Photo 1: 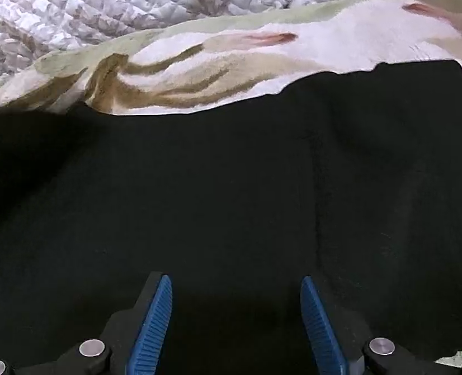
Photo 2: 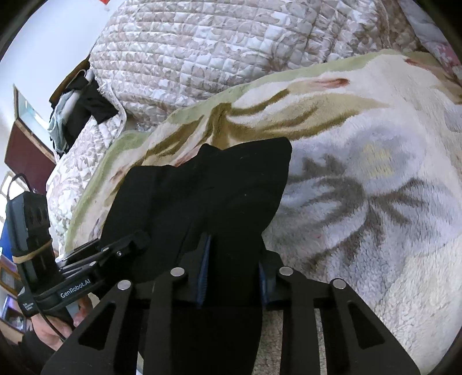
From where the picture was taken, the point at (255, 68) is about 31.5 centimetres away.
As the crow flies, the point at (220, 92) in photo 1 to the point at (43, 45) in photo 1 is 39.8 centimetres.
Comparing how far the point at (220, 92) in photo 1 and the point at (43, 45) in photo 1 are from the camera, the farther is the point at (43, 45) in photo 1.
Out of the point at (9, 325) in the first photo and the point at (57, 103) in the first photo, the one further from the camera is the point at (57, 103) in the first photo.
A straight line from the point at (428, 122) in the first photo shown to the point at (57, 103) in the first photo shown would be 39.6 centimetres long.
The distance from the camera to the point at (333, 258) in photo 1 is 13.6 centimetres.
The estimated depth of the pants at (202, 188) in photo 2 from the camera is 16.9 centimetres.
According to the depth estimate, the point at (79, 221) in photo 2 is 31.8 centimetres from the camera.
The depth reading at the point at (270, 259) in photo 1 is 14.3 centimetres.
